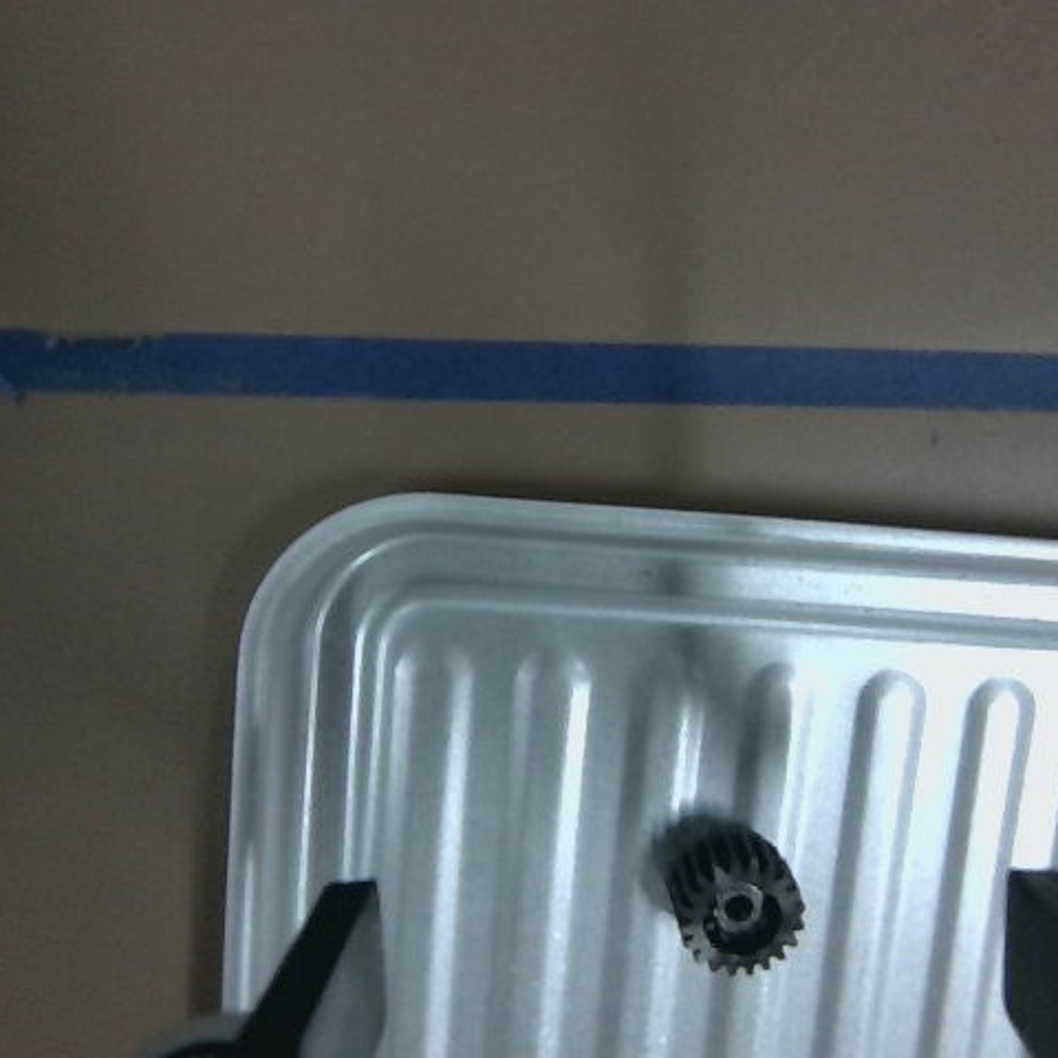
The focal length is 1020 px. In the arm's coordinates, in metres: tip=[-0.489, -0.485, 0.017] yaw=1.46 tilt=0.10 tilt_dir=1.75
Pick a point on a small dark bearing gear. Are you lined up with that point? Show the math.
Small dark bearing gear: at (739, 904)
Spot straight below the gripper: (671, 861)
Gap right in the picture ≈ 0.012 m
Gap up in the picture ≈ -0.008 m
Picture right, in the arm's axes = (cos(yaw), sin(yaw)) = (cos(1.46), sin(1.46)) = (0.111, 0.994)
Picture up, in the arm's axes = (-sin(yaw), cos(yaw)) = (-0.994, 0.111)
Move = gap right · picture right + gap up · picture up = 0.012 · (0.111, 0.994) + (-0.008) · (-0.994, 0.111) = (0.009, 0.011) m
Target = tip + move = (-0.489, -0.485) + (0.009, 0.011) = (-0.480, -0.474) m
Distance to move = √(0.009² + 0.011²) = 0.014 m
Lined up (within 0.02 m)? 0.014 < 0.02, so yes
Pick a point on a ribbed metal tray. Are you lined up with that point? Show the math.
Ribbed metal tray: at (1003, 640)
Spot straight below the gripper: (671, 861)
Gap right in the picture ≈ 0.059 m
Gap up in the picture ≈ 0.036 m
Picture right, in the arm's axes = (cos(yaw), sin(yaw)) = (cos(1.46), sin(1.46)) = (0.111, 0.994)
Picture up, in the arm's axes = (-sin(yaw), cos(yaw)) = (-0.994, 0.111)
Move = gap right · picture right + gap up · picture up = 0.059 · (0.111, 0.994) + 0.036 · (-0.994, 0.111) = (-0.029, 0.063) m
Target = tip + move = (-0.489, -0.485) + (-0.029, 0.063) = (-0.518, -0.422) m
Distance to move = √((-0.029)² + 0.063²) = 0.069 m
Lined up (within 0.02 m)? 0.069 ≥ 0.02, so no
